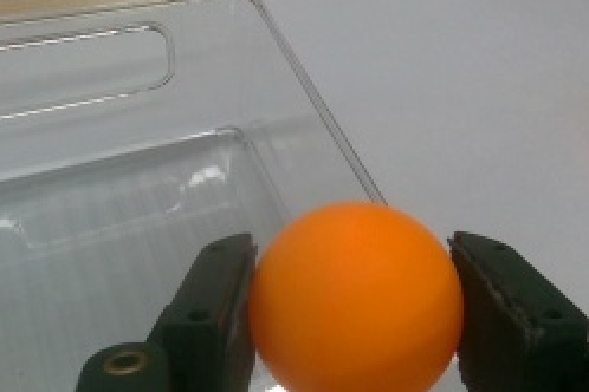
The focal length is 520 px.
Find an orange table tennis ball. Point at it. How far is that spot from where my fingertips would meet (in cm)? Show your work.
Where the fingertips would meet: at (346, 277), depth ≈ 11.4 cm
Orange table tennis ball: at (356, 296), depth ≈ 7.1 cm
Forward = object depth - fingertip depth = 7.1 - 11.4 = -4.3 cm
Right of the fingertips ≈ -0.2 cm
Down from the fingertips ≈ 0.0 cm
Straight-line distance = √(forward² + right² + down²) = √((-4.3)² + (-0.2)² + 0.0²) = 4.3 cm
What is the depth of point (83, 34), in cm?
18.8
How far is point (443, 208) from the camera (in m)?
0.260
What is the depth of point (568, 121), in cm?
31.0
